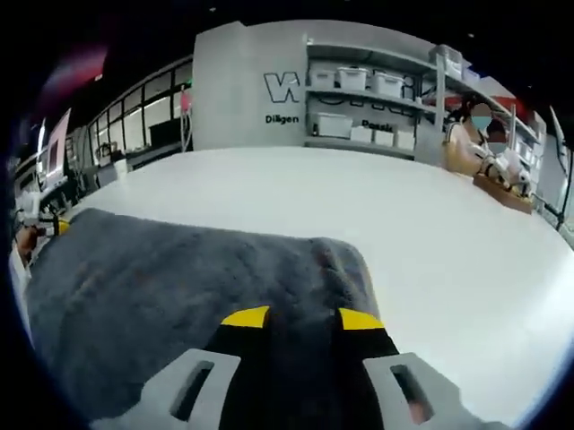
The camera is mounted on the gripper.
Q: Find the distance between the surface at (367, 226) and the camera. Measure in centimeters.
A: 24.6 centimeters
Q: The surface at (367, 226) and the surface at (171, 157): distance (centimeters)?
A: 106.9 centimeters
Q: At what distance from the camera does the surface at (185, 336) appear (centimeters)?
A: 9.9 centimeters
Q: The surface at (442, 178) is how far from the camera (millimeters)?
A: 563 millimeters
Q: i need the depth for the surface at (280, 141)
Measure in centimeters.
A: 243.5 centimeters
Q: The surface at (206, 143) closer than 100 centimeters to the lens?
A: nope
